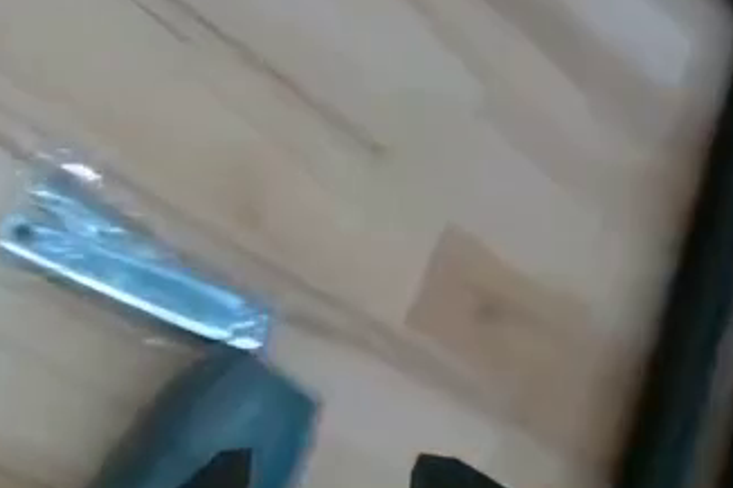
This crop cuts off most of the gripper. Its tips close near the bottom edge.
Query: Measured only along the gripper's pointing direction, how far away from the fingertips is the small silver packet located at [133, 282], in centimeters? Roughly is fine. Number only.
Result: 11
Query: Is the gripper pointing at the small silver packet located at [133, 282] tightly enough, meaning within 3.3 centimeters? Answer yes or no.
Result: No.
